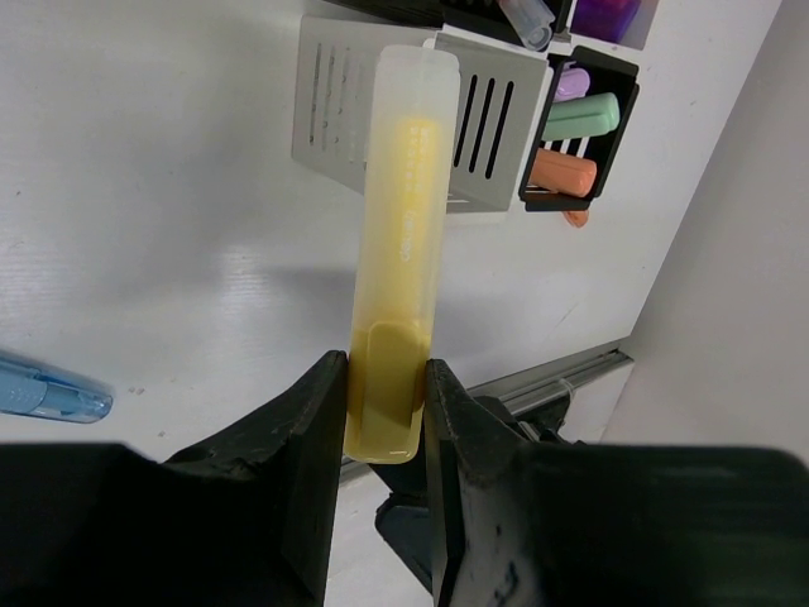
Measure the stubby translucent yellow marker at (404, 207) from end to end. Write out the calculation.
Physical size ≈ 11.3 cm
Edges: (379, 461), (420, 49)
Size in the image = √((420 − 379)² + (461 − 49)²) = 414 px
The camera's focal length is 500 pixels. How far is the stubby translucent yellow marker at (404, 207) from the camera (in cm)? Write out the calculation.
Depth = focal length × physical size / size in the image = 500 × 11.3 / 414 = 13.6 cm
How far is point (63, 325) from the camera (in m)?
0.25
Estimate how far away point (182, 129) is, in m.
0.24
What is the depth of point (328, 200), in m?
0.32
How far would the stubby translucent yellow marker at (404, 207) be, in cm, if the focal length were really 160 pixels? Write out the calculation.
Depth = focal length × physical size / size in the image = 160 × 11.3 / 414 = 4.4 cm
